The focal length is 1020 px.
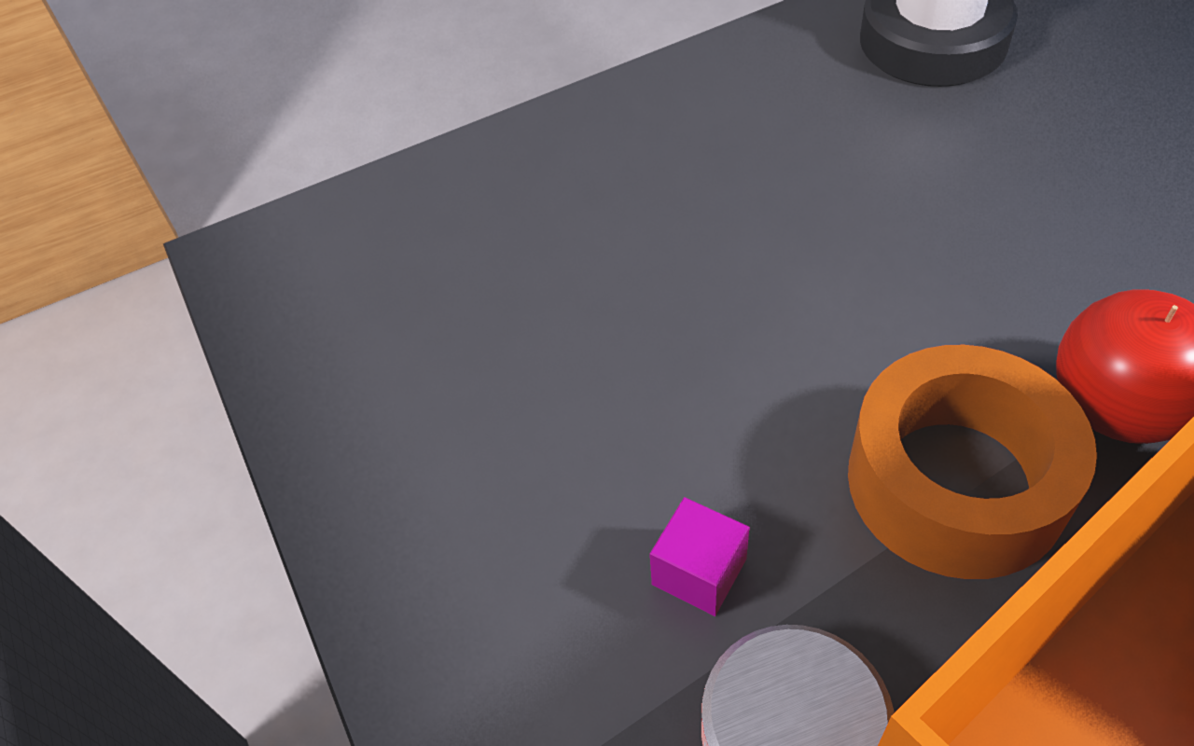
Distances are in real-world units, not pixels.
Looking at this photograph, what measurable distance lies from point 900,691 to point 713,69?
1.618 ft

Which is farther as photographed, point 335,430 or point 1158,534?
point 335,430

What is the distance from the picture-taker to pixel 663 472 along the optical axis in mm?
575

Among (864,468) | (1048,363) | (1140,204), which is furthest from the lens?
(1140,204)

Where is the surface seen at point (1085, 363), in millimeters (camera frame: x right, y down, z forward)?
(253, -5, 530)

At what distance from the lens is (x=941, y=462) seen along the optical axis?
0.57 m

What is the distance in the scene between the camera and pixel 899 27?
0.75 m

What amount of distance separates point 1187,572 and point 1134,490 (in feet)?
0.65

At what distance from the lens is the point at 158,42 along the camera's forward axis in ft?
7.41

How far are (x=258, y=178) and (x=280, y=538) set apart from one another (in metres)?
1.54

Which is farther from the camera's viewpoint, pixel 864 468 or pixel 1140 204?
pixel 1140 204

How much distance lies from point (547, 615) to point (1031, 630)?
0.24 metres

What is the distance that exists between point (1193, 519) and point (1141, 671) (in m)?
0.09

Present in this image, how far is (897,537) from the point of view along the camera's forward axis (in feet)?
1.71

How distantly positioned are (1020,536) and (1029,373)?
0.316ft

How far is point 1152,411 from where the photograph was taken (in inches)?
20.25

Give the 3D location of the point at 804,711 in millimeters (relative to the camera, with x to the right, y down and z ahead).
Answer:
(92, 150, 453)

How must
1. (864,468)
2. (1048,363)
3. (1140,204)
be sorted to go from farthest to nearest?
(1140,204)
(1048,363)
(864,468)

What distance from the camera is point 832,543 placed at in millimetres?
541

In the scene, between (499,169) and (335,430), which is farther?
(499,169)

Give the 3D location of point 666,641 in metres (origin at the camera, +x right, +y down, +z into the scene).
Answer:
(0.035, 0.135, 0.516)

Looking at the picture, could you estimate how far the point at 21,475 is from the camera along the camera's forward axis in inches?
62.20

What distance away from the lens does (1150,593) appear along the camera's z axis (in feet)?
1.66
